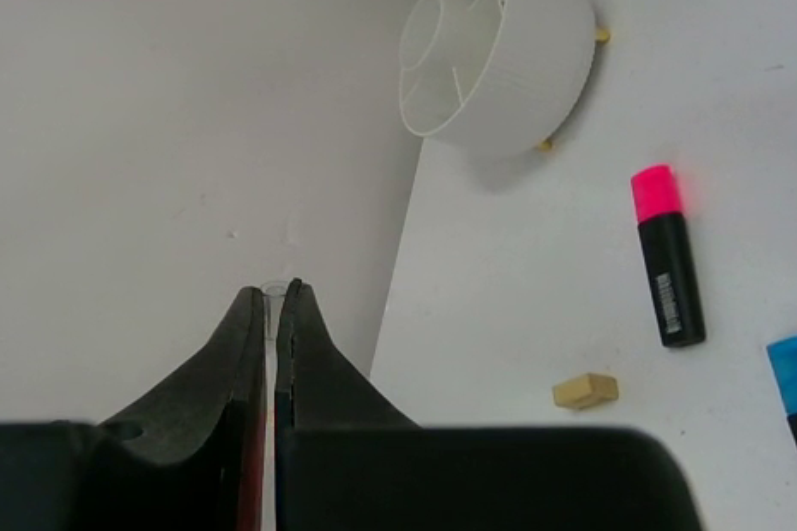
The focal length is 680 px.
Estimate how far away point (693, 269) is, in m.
0.36
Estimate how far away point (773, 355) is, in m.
0.30
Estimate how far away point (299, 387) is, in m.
0.09
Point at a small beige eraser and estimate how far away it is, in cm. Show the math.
Pixel: (585, 391)
Edge pixels: (555, 398), (616, 383)
Size in pixels = √((616 − 555)² + (398 − 383)²) = 63 px
Physical size ≈ 3.7 cm
Distance from the camera = focal length × physical size / size in pixels = 680 × 3.7 / 63 = 39.9 cm
